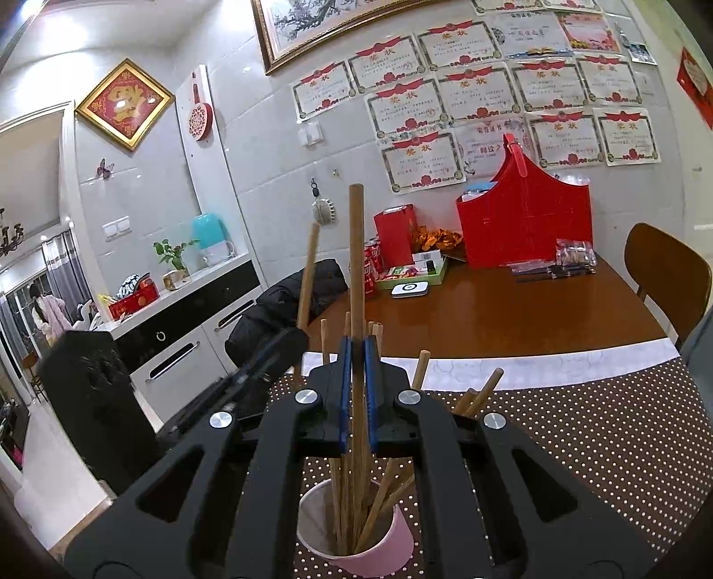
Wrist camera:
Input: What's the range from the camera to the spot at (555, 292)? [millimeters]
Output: 508mm
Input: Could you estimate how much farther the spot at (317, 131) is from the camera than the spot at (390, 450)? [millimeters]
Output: 939mm
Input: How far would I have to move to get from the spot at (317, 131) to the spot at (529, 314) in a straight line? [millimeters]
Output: 990mm
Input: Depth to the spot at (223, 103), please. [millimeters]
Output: 1127mm
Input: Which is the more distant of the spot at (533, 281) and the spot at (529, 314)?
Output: The spot at (533, 281)
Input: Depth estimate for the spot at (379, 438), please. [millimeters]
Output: 65mm
